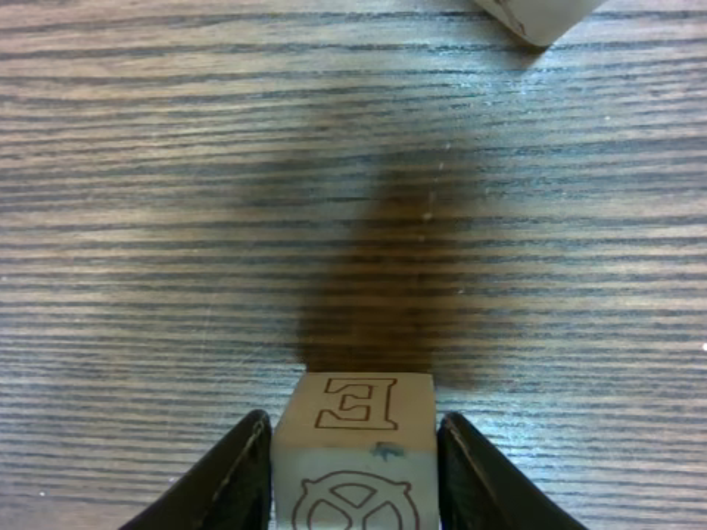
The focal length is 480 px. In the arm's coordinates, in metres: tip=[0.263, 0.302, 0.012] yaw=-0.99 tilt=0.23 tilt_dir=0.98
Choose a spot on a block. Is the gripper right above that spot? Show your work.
Block: pixel (354, 455)
Where the gripper would land: (351, 438)
Error right in the image ≈ 0.002 m
Error up in the image ≈ 0.003 m
Image right, in the arm's axes = (cos(yaw), sin(yaw)) = (cos(-0.99), sin(-0.99)) = (0.549, -0.836)
Image up, in the arm's axes = (-sin(yaw), cos(yaw)) = (0.836, 0.549)
Move = error right * image right + error up * image up = 0.002 * (0.549, -0.836) + 0.003 * (0.836, 0.549) = (0.004, 0.000) m
New position = tip + move = (0.263, 0.302) + (0.004, 0.000) = (0.267, 0.302) m
Length of the move = sqrt(0.004^2 + 0.000^2) = 0.004 m
Lined up (within 0.02 m)? 0.004 < 0.02, so yes
